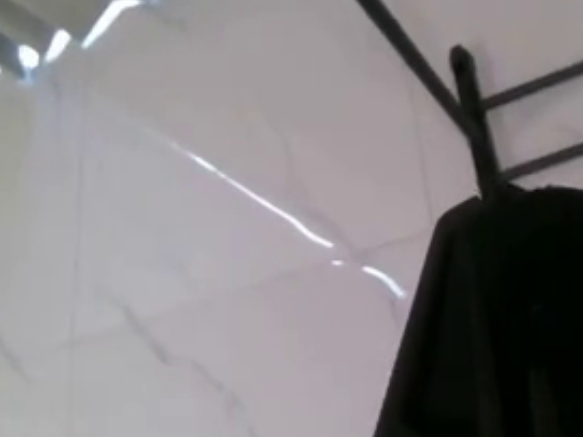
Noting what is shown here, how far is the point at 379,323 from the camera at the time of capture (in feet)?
3.722

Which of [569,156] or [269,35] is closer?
[569,156]

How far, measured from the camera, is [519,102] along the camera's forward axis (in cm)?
113.3

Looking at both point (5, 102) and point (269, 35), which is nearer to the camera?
point (269, 35)

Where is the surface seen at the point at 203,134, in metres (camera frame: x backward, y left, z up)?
(-1.506, 0.172, 0.171)

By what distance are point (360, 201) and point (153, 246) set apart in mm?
461

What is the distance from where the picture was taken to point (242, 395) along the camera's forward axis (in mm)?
1232

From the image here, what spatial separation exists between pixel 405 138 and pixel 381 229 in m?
0.171

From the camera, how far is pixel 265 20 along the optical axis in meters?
1.525

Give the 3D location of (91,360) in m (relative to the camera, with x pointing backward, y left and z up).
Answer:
(-1.452, 0.379, -0.279)

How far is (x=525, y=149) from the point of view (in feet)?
3.594

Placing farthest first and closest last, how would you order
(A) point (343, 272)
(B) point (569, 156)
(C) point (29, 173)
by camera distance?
1. (C) point (29, 173)
2. (A) point (343, 272)
3. (B) point (569, 156)

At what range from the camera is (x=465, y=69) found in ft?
3.887

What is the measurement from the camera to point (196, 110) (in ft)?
5.053

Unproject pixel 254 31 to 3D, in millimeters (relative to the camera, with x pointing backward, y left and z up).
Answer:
(-1531, 69, 395)

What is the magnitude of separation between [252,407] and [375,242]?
350 millimetres

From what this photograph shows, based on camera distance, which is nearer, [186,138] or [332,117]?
[332,117]

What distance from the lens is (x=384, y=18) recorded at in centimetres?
85.0

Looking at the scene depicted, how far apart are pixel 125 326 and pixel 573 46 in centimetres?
98.2

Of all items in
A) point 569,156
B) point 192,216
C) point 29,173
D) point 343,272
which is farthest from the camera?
point 29,173

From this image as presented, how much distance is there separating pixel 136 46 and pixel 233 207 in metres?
0.552

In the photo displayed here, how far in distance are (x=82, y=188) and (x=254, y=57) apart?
0.483m

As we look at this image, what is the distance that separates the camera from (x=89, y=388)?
142.9 centimetres
